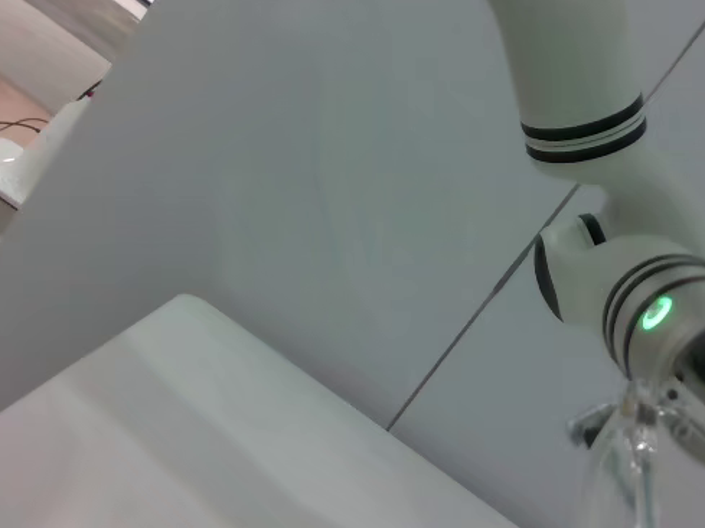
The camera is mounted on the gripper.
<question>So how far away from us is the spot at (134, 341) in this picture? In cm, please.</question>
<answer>around 61.3 centimeters</answer>
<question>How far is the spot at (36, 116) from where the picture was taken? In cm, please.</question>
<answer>around 331.7 centimeters</answer>
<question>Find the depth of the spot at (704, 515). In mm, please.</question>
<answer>around 759 millimeters</answer>
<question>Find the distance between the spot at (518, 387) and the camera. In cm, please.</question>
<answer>around 75.5 centimeters</answer>
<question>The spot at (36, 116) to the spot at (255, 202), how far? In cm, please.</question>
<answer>around 283.2 centimeters</answer>
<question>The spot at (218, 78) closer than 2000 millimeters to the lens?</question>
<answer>yes</answer>
